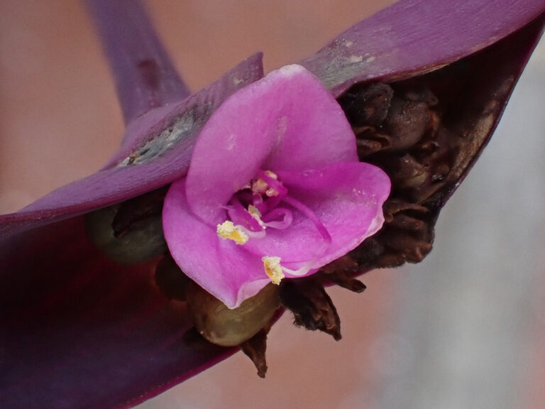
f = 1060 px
<question>Do you know how wide the pink flower at pixel <272, 189> is?</question>
<answer>1.9 centimeters</answer>
<question>please estimate depth for the pink flower at pixel <272, 189></question>
<answer>9.1 centimeters</answer>
<question>What is the longest measurement of the flower petal at pixel <266, 138>?</question>
<answer>1.4 centimeters</answer>
